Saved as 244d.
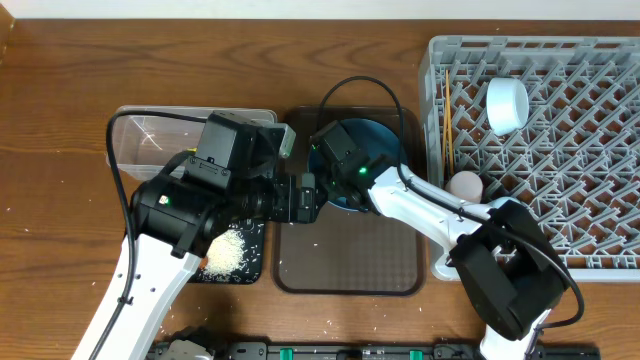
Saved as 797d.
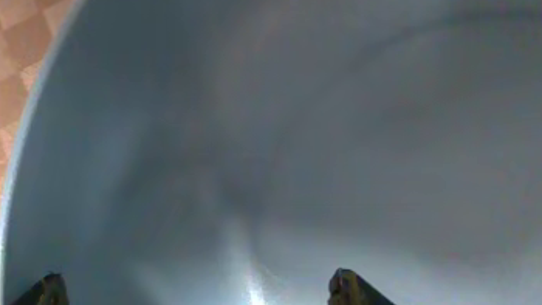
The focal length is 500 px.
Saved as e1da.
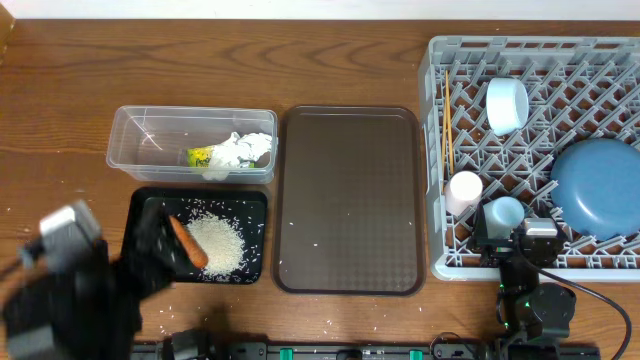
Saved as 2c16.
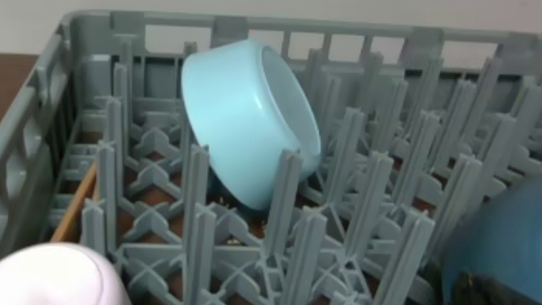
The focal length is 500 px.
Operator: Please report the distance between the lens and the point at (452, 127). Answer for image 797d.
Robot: 0.129 m
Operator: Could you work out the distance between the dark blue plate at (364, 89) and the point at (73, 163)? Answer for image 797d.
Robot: 0.072 m
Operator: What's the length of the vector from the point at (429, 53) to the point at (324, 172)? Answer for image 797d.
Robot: 0.038 m
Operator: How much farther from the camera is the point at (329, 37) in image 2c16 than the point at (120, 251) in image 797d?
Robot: 0.381 m
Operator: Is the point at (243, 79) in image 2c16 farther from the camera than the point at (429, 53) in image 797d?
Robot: Yes
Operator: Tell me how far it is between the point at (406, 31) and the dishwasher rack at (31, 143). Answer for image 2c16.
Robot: 0.356 m
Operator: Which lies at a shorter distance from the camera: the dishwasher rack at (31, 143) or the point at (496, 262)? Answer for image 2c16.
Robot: The point at (496, 262)
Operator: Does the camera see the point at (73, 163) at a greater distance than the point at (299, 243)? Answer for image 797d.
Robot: No
